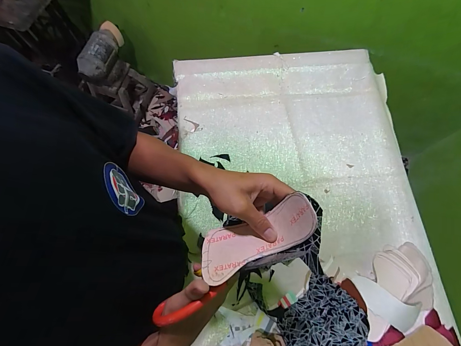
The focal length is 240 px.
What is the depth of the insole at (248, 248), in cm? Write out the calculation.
Endpoints: (200, 270), (315, 211)
Real size ≈ 15.3 cm
Apparent size = sqrt((315 - 200)^2 + (270 - 211)^2) = 129 px
Distance = focal length * real size / apparent size = 240 * 15.3 / 129 = 28.5 cm
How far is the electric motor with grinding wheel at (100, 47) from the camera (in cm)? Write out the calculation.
Endpoints: (117, 27), (86, 78)
Real size ≈ 28.0 cm
Apparent size = sqrt((117 - 86)^2 + (78 - 27)^2) = 60 px
Distance = focal length * real size / apparent size = 240 * 28.0 / 60 = 112.0 cm
